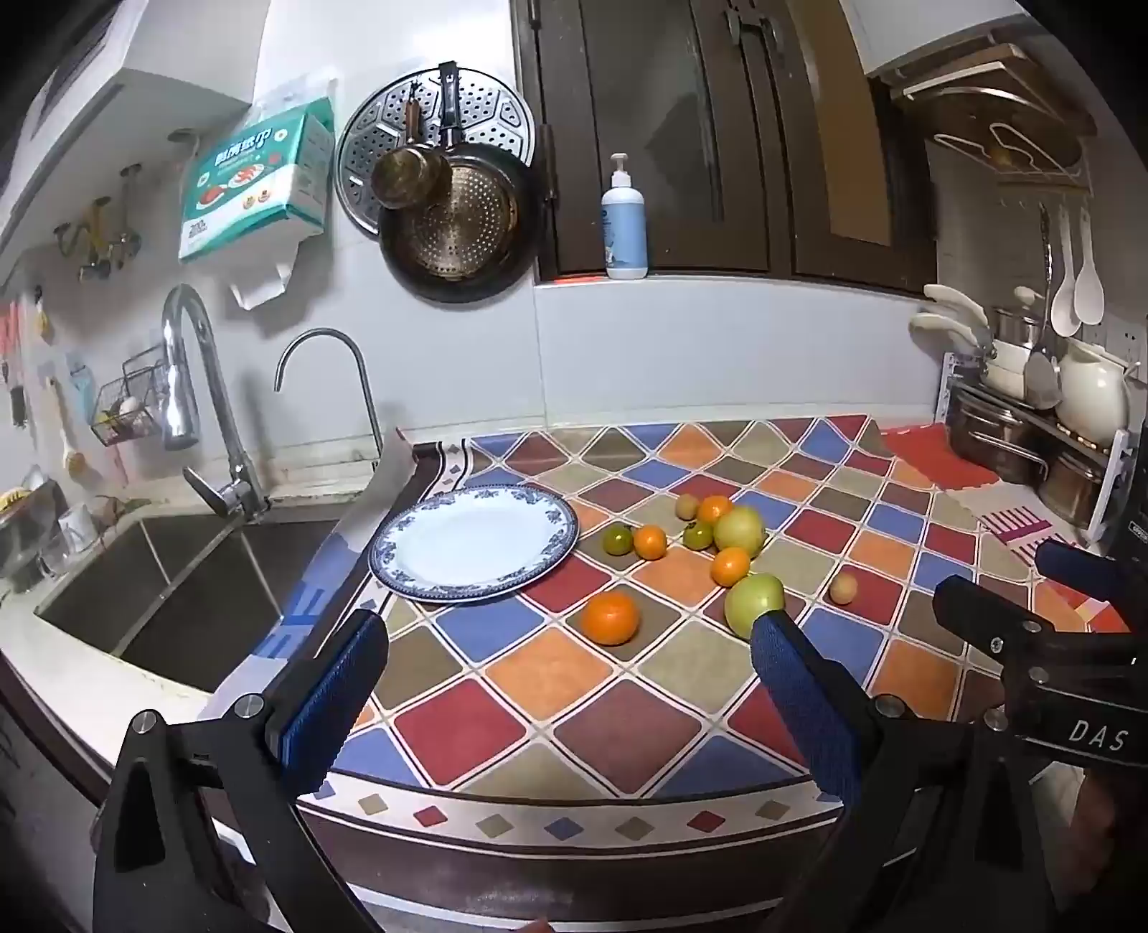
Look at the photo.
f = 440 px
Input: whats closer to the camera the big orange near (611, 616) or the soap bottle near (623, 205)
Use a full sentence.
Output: The nearer to the camera, of the big orange near (611, 616) and the soap bottle near (623, 205), is the big orange.
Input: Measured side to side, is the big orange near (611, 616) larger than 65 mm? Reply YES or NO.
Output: NO
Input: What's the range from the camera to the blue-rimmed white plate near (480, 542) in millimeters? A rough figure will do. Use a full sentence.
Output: Seen from the camera, the blue-rimmed white plate near (480, 542) lies at a depth of 453 mm.
